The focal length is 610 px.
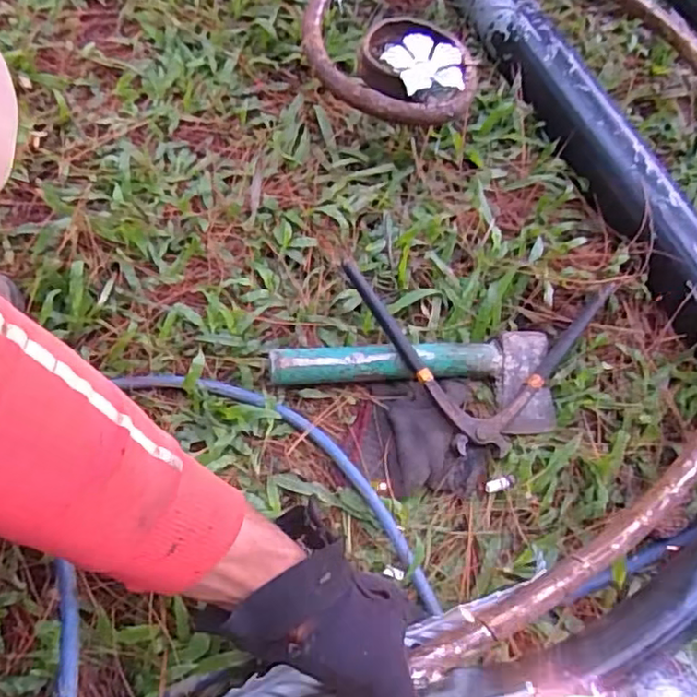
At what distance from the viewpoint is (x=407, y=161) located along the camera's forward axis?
25.36 inches

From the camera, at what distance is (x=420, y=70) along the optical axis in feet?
1.91

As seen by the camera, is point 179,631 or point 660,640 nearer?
point 660,640

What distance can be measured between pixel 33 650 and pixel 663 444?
1.778ft

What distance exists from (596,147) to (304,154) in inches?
12.17

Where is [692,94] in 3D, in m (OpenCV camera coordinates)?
(0.418, -0.308, 0.740)

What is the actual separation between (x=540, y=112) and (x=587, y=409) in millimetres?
337

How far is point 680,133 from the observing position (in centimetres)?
71.1

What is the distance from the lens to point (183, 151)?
65.2 centimetres

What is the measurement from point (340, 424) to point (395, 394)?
0.06 m

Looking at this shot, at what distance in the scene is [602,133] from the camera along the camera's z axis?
0.64 metres

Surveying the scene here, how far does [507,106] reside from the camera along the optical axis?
670 mm

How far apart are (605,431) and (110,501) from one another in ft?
1.43

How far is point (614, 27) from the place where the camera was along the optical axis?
773mm

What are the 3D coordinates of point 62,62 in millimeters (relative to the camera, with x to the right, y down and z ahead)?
(-323, -323, 688)

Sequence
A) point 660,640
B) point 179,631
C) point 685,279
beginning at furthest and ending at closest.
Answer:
1. point 685,279
2. point 179,631
3. point 660,640

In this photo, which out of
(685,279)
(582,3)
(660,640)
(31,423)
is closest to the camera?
(31,423)

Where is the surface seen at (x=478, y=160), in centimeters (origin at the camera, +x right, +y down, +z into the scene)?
(14.0, -20.3, 66.1)

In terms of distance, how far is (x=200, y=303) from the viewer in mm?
574

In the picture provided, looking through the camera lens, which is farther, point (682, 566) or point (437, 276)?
point (437, 276)

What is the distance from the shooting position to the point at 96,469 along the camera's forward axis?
0.29 m

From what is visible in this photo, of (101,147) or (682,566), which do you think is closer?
(682,566)

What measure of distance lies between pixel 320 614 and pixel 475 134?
0.54m
